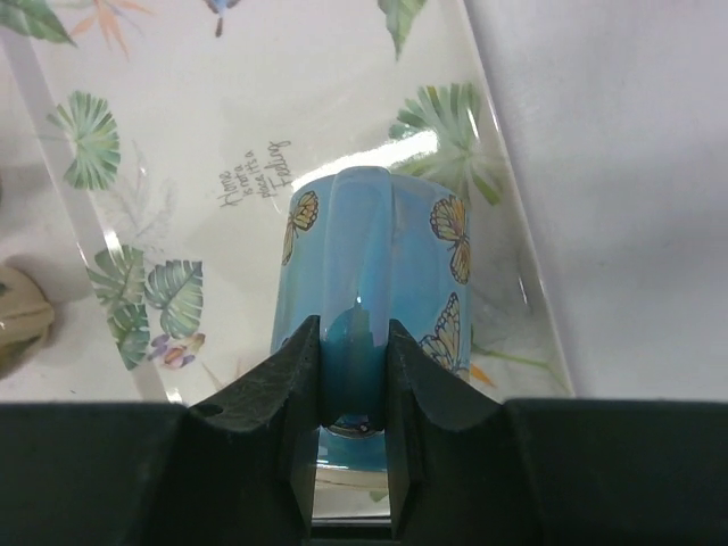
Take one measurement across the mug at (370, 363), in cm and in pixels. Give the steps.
True span ≈ 9.5 cm
Edges: (370, 167), (370, 469)
Span in the image = 469 - 167 = 302 px
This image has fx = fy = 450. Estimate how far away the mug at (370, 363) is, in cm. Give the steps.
Depth = focal length × true span / span in the image = 450 × 9.5 / 302 = 14.2 cm
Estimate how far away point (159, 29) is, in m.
0.285
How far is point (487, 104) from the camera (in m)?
0.228
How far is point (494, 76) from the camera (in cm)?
22.6
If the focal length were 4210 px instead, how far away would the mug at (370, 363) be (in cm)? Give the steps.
Depth = focal length × true span / span in the image = 4210 × 9.5 / 302 = 132.4 cm
